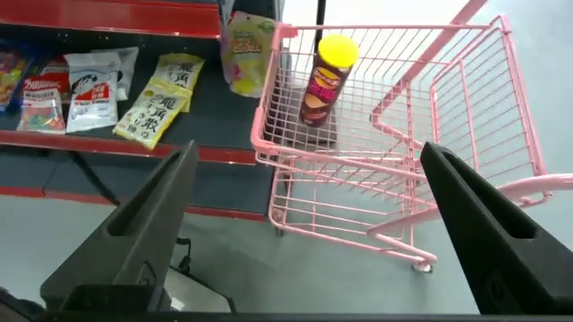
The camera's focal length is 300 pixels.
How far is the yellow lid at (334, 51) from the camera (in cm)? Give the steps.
Physical span ≈ 6.8 cm
Endpoints: (319, 51), (358, 51)
Span in the image = 358 − 319 = 39 px
Distance = focal length × physical span ÷ span in the image = 300 × 6.8 ÷ 39 = 52.3 cm
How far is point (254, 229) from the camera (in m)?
1.195
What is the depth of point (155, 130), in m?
0.751
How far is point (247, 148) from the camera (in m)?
0.752
